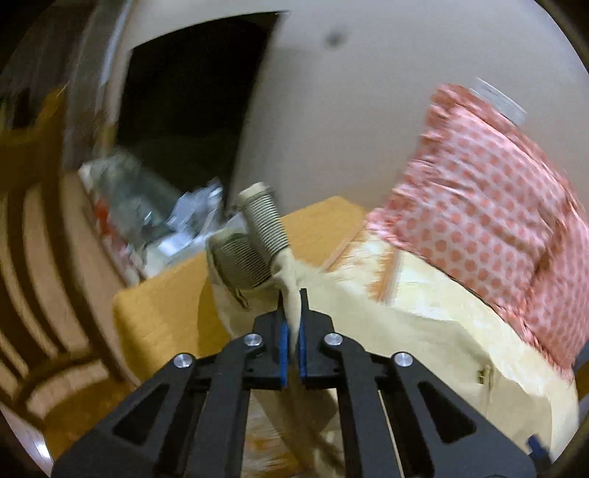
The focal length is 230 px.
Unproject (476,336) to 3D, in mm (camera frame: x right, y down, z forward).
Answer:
(319, 164, 272)

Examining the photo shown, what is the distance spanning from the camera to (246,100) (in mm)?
513

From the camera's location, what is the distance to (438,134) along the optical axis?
432 millimetres

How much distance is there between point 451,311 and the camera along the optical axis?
315 millimetres

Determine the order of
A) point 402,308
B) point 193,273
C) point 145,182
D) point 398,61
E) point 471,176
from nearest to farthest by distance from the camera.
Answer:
1. point 193,273
2. point 402,308
3. point 471,176
4. point 398,61
5. point 145,182

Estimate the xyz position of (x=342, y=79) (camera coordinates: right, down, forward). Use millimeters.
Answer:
(143, -476, 524)

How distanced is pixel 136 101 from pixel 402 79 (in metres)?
1.202

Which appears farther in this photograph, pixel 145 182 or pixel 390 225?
pixel 145 182

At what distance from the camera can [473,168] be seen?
1.209 feet

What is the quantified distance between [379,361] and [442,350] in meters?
0.235

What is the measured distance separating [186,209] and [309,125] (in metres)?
0.451

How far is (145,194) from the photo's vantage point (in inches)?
37.32

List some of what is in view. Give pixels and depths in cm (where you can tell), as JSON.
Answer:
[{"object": "wooden chair", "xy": [47, 294]}, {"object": "cluttered glass stand", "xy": [147, 213]}, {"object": "dark TV", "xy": [191, 121], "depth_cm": 63.1}, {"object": "pants", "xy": [423, 331], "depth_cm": 23.8}, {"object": "grey elastic waistband", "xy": [258, 242]}, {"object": "yellow cover", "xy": [161, 316], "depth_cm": 18.0}]

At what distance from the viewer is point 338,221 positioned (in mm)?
470

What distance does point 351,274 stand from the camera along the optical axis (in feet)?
1.089

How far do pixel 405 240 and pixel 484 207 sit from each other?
21.4 cm

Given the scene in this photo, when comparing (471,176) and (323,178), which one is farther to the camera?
(323,178)

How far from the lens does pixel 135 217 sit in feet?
2.597
